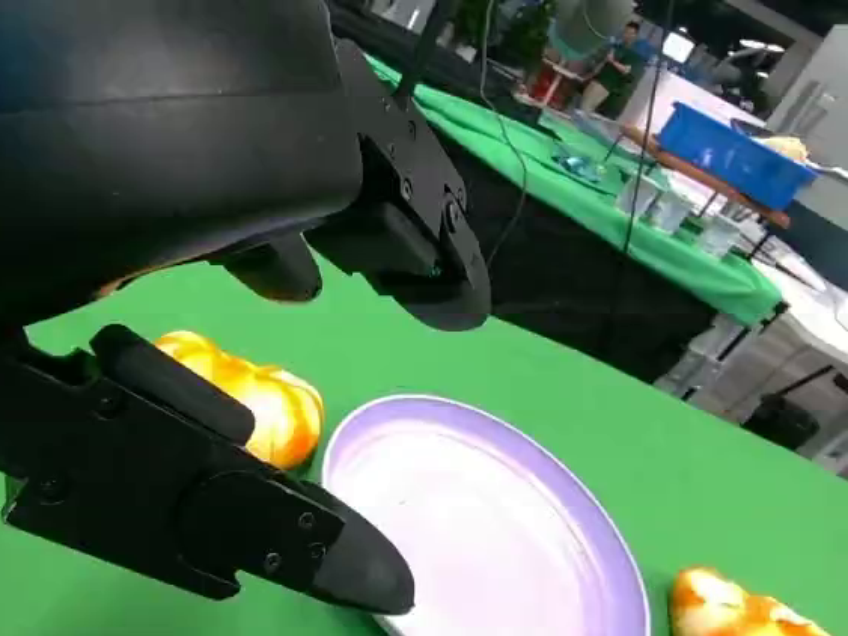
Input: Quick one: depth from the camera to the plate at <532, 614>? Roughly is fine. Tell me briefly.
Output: Roughly 0.31 m.
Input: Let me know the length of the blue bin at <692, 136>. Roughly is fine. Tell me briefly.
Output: 0.23 m.
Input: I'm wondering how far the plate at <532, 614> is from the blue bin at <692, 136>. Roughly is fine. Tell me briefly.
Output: 0.91 m or so.
